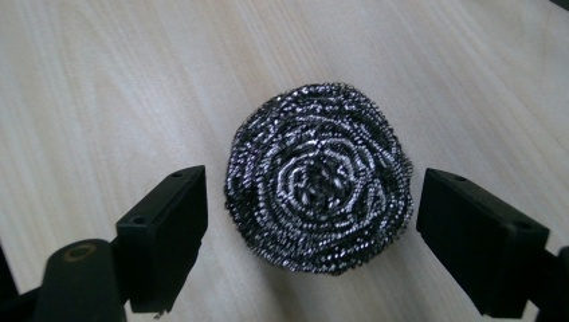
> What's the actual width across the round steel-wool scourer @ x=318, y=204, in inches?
2.1 inches
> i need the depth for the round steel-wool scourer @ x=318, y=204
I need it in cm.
8.4 centimetres
